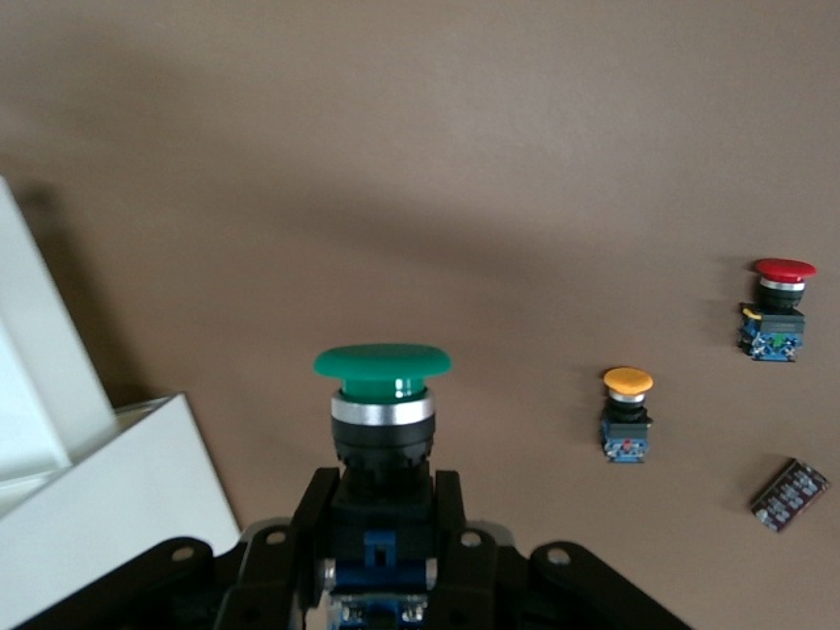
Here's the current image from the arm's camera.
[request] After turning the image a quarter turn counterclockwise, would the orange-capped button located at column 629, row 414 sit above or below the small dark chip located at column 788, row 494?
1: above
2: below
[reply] 2
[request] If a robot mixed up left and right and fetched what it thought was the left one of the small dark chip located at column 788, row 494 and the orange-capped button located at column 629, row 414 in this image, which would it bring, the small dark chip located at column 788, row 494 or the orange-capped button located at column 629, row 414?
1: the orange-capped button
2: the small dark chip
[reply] 2
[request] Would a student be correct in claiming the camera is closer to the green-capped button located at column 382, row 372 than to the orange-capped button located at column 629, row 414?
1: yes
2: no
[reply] 1
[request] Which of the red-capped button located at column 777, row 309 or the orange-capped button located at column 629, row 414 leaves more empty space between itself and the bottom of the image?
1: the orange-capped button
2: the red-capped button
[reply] 2
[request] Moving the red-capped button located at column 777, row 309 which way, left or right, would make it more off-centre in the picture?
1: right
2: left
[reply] 1
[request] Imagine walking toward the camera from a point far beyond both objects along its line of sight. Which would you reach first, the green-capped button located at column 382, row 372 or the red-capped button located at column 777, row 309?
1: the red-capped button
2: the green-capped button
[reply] 1
